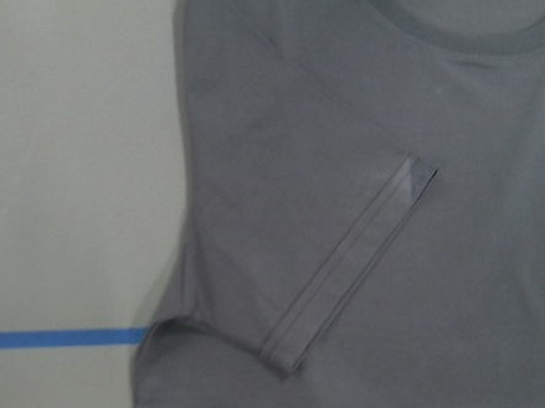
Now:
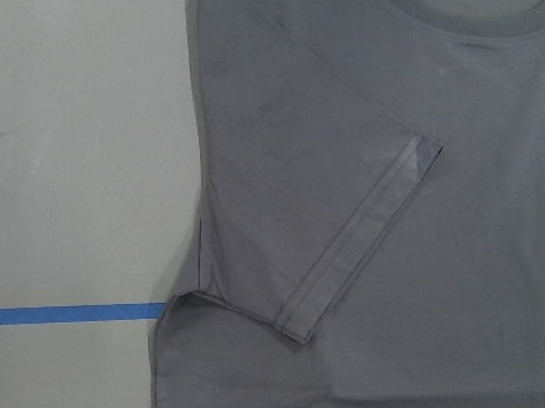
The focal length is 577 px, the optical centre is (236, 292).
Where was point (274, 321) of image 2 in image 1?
[261, 348]
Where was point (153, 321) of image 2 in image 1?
[134, 347]
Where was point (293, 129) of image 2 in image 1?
[283, 148]
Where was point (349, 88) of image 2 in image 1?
[342, 106]
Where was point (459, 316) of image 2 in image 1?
[454, 344]
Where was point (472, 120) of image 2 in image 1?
[468, 140]
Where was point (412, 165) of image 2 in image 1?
[406, 186]
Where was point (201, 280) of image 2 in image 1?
[185, 305]
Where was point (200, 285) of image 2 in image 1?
[184, 311]
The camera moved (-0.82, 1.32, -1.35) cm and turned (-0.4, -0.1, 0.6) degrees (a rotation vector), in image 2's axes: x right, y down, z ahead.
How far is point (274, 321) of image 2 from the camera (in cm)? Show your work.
Match in image 1: (261, 348)
Lens distortion: small
With the camera's turn undone = (261, 348) rotated by (0.4, 0.1, -0.6) degrees = (263, 344)
Shift in y = 344 - 321 = 23 px
Pixels from centre = 344 - 292 = 52 px
Depth = (focal length · move down - pixels from centre · move ahead) / shift = (577 · 1.32 - 52 · (-1.35)) / 23 = (761.64 - (-70.2)) / 23 = 831.84 / 23 = 36.2 cm
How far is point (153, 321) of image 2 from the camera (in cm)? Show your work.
Match in image 1: (134, 347)
Lens distortion: small
With the camera's turn undone = (134, 347) rotated by (0.4, 0.1, -0.6) degrees = (136, 344)
Shift in y = 344 - 321 = 23 px
Pixels from centre = 344 - 292 = 52 px
Depth = (focal length · move down - pixels from centre · move ahead) / shift = (577 · 1.32 - 52 · (-1.35)) / 23 = (761.64 - (-70.2)) / 23 = 831.84 / 23 = 36.2 cm
